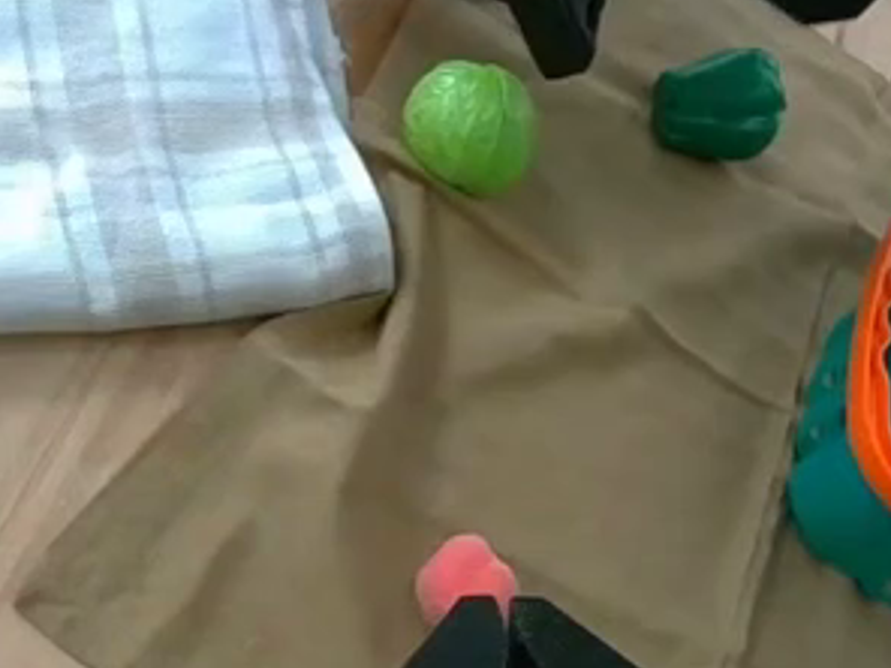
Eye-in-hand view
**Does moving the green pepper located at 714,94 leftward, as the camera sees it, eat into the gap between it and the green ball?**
yes

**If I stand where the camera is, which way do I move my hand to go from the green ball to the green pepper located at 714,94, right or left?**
right

